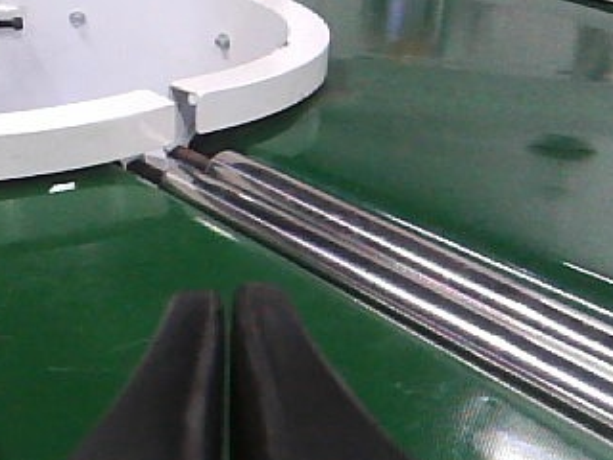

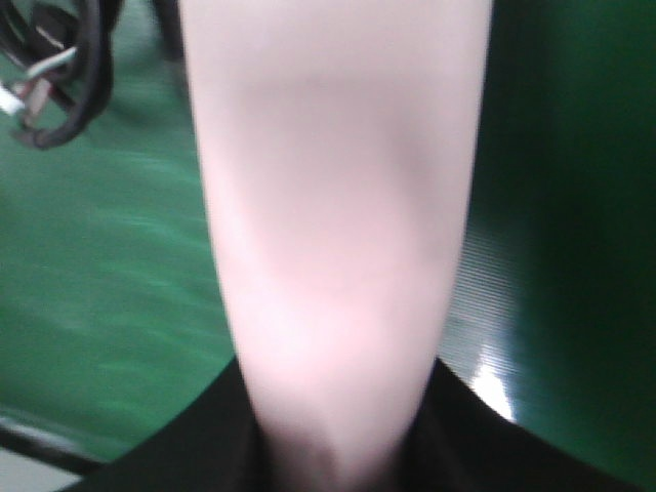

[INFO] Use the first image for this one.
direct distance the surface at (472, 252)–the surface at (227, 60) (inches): 21.3
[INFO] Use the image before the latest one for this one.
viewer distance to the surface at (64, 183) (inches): 24.2
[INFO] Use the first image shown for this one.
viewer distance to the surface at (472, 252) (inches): 22.6
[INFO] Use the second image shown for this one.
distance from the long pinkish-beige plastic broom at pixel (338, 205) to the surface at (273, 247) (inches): 0.5
